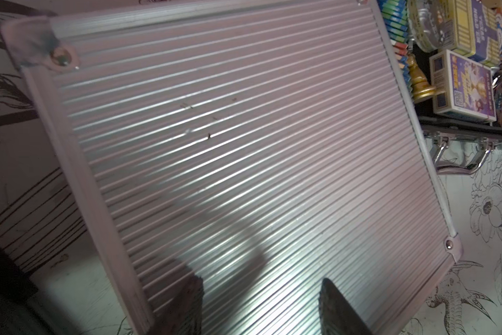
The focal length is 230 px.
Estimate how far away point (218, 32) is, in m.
0.115
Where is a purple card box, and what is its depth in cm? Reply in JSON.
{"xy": [463, 87], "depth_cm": 24.4}
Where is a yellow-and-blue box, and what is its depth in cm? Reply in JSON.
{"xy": [470, 28], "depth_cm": 25.9}
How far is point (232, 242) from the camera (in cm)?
10.7
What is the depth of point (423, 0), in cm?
24.1
